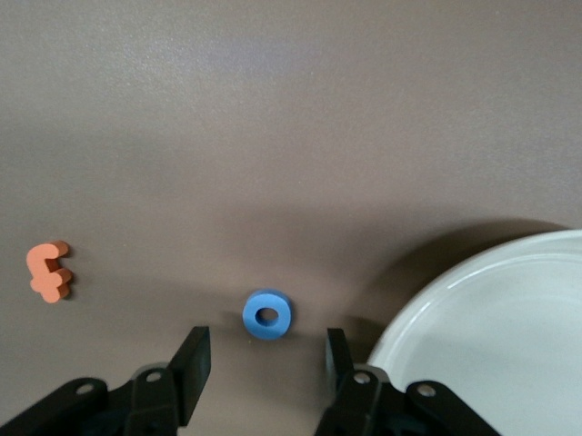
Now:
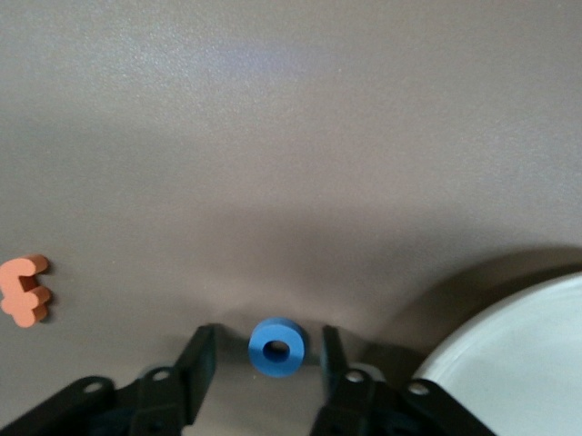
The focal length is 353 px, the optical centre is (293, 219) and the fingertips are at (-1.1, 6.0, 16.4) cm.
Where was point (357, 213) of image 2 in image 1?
[332, 196]
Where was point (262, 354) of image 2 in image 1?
[255, 320]
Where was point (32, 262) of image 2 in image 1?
[55, 246]
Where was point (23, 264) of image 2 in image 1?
[48, 249]
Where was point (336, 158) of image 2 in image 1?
[312, 149]
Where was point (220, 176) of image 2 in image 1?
[213, 168]
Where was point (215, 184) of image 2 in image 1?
[209, 175]
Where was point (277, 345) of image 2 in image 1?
[267, 311]
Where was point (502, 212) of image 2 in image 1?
[457, 190]
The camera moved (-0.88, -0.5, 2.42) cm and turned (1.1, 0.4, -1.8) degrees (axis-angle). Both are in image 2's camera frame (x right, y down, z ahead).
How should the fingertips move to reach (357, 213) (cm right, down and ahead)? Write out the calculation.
In image 1: (332, 196)
Lens distortion: small
With the camera's turn undone = (332, 196) rotated by (-1.1, -0.4, 1.8) degrees = (330, 204)
Parallax in x = 330 - 357 = -27 px
Pixels from centre = 330 - 293 = 37 px
Depth = (focal length × move right - pixels from centre × move ahead) / parallax = (353 × (-0.88) - 37 × 2.42) / (-27) = (-310.64 - 89.54) / (-27) = -400.18 / (-27) = 14.8 cm
Right of the camera = (x - centre x) × depth / focal length = (357 - 293) × 14.8 / 353 = 2.7 cm
Down from the camera = (y - centre y) × depth / focal length = (213 - 219) × 14.8 / 353 = -0.3 cm
Offset = (right, down, depth) - fingertips = (2.7, -0.3, 14.8) - (-1.1, 6.0, 16.4) = (3.8, -6.3, -1.6) cm
Is that point where the fingertips would close? no
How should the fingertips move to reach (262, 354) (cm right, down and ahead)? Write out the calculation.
In image 1: (255, 320)
Lens distortion: small
With the camera's turn undone = (255, 320) rotated by (-1.1, -0.4, 1.8) degrees = (249, 326)
Parallax in y = 326 - 354 = -28 px
Pixels from centre = 326 - 219 = 107 px
Depth = (focal length × move down - pixels from centre × move ahead) / parallax = (353 × (-0.5) - 107 × 2.42) / (-28) = (-176.5 - 258.94) / (-28) = -435.44 / (-28) = 15.6 cm
Right of the camera = (x - centre x) × depth / focal length = (262 - 293) × 15.6 / 353 = -1.4 cm
Down from the camera = (y - centre y) × depth / focal length = (354 - 219) × 15.6 / 353 = 6.0 cm
Offset = (right, down, depth) - fingertips = (-1.4, 6.0, 15.6) - (-1.1, 6.0, 16.4) = (-0.3, 0.0, -0.8) cm
Is that point where the fingertips would close? yes
